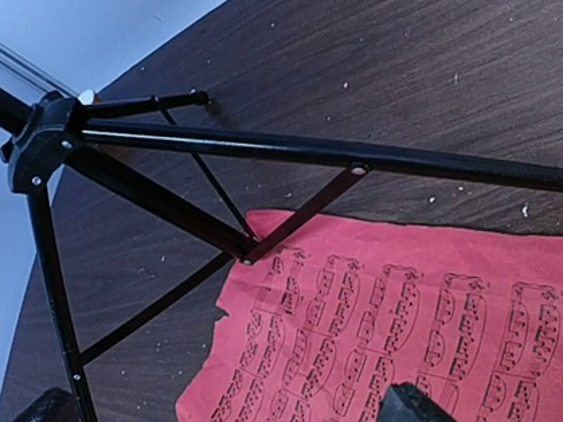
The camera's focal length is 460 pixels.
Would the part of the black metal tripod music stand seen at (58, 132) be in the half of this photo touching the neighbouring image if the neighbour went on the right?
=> No.
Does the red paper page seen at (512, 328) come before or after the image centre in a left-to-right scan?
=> After.
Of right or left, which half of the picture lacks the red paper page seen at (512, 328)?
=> Left.
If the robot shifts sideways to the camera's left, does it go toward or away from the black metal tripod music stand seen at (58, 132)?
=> Toward.
